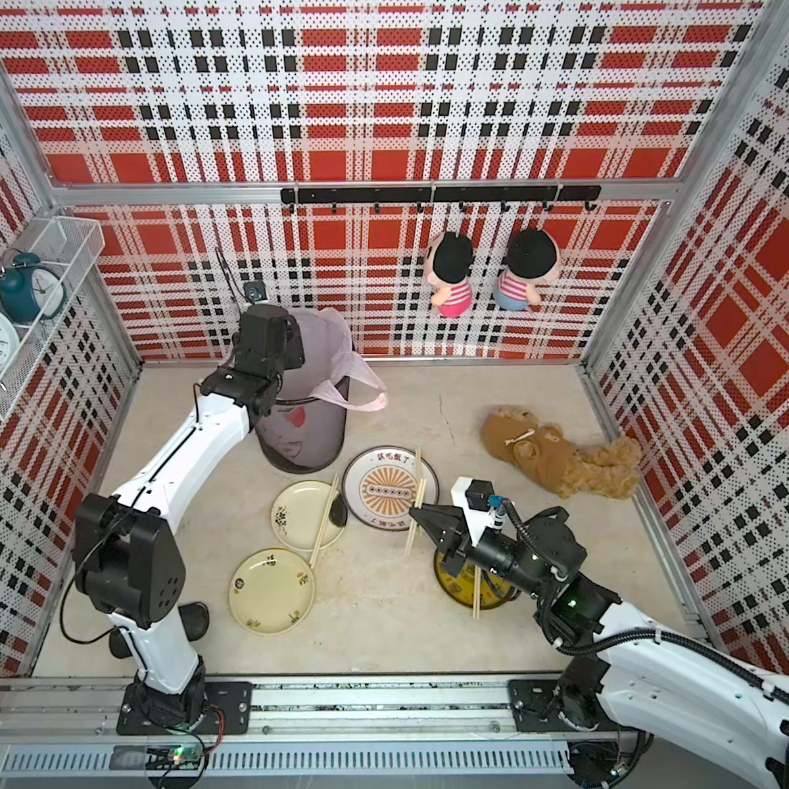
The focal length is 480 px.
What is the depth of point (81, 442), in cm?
104.9
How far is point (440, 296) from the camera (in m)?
0.999
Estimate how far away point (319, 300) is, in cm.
115.6
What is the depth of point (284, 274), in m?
1.093
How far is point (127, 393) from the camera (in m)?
1.245
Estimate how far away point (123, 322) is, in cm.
117.7
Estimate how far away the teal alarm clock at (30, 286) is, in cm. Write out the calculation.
Edges: (30, 252), (30, 321)
Physical size: about 11.2 cm
Size in the image = 321 - 252 = 69 px
Depth = focal length * physical size / size in the image = 480 * 11.2 / 69 = 77.9 cm
